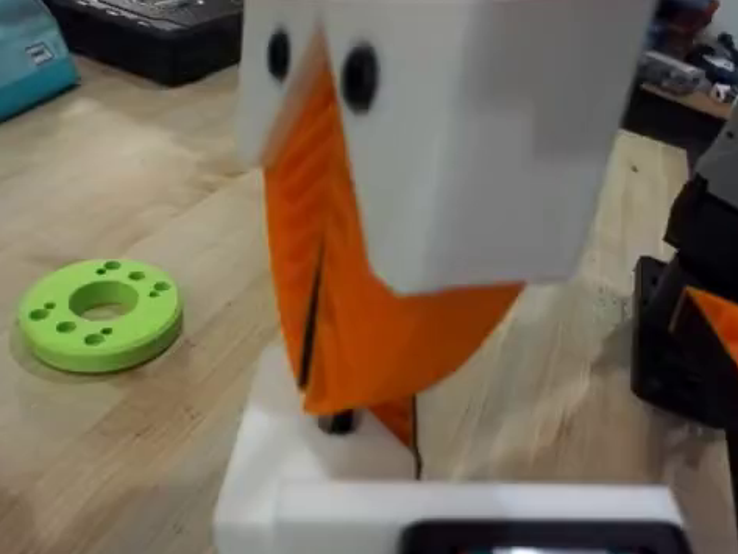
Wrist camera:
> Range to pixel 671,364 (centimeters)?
41.1 centimeters
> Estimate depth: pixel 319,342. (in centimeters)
14.0 centimeters
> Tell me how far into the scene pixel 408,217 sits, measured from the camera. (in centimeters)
8.8 centimeters
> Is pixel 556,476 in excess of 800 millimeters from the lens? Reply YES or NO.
NO
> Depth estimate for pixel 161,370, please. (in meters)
0.351 meters
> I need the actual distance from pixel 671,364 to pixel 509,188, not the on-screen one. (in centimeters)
39.4 centimeters
